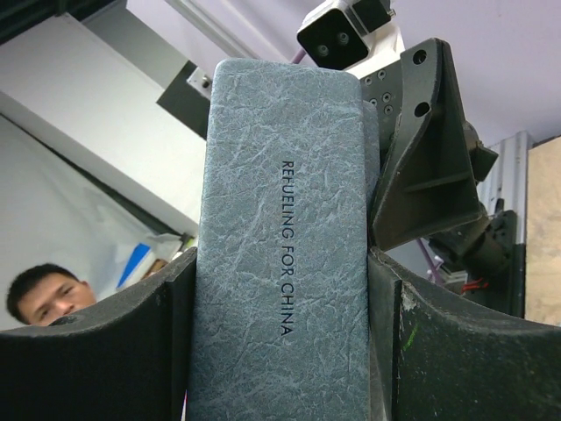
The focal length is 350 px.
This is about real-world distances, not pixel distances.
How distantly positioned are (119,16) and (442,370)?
4001 millimetres

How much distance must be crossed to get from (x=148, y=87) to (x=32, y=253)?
1.603 metres

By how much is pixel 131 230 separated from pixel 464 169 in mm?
2876

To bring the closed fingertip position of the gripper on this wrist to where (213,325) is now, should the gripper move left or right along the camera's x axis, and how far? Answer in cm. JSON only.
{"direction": "left", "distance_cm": 2.4}

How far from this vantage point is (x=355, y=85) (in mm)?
145

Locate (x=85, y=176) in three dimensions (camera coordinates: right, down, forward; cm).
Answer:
(-159.9, -30.5, 271.4)

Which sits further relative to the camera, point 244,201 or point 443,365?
point 244,201

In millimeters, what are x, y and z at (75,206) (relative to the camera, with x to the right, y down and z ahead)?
(-1612, -66, 2610)

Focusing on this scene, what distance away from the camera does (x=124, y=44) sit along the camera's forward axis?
3130 millimetres

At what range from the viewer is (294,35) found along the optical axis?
769 mm

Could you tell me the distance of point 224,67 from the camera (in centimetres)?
14.0

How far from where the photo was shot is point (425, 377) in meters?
0.082

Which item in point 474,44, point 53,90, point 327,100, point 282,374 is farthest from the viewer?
point 53,90

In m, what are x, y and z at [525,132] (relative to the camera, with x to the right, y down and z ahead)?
(0.458, -0.157, 0.651)

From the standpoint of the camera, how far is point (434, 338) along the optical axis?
0.252ft

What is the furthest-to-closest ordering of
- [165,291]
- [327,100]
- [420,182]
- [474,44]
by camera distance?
[474,44] > [420,182] > [327,100] > [165,291]

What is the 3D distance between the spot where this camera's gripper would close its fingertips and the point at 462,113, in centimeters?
12.1

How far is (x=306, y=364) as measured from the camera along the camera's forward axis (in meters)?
0.122

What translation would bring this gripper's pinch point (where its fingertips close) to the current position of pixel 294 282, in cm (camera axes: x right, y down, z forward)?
(0.4, 0.9, -2.5)

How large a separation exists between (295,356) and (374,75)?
176 mm

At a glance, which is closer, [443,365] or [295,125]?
[443,365]

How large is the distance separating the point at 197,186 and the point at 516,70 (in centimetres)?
251.7

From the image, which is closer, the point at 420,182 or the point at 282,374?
the point at 282,374

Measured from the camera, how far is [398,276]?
105 mm

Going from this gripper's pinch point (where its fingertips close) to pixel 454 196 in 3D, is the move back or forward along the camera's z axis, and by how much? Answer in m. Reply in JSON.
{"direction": "forward", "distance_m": 0.033}

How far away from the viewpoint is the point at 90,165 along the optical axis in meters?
2.713

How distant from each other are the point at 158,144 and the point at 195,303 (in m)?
2.938
